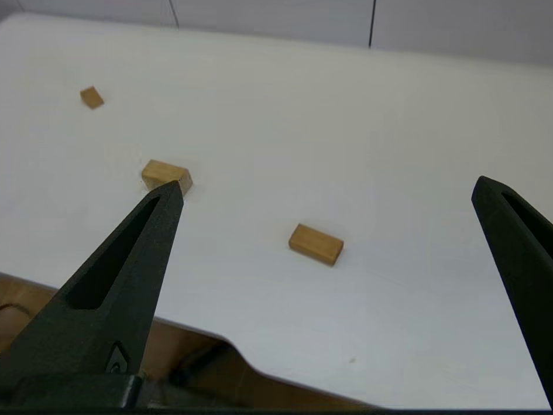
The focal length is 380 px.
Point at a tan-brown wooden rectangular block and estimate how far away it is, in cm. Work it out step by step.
Location: (311, 243)
Opposite edges: (292, 234), (339, 254)
Span in pixels = √((339 - 292)² + (254 - 234)²) = 51 px
Actual span ≈ 5.9 cm
Depth = focal length × actual span / span in pixels = 380 × 5.9 / 51 = 44.0 cm
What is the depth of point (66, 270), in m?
0.449
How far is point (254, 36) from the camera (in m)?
0.700
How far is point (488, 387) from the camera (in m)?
0.344
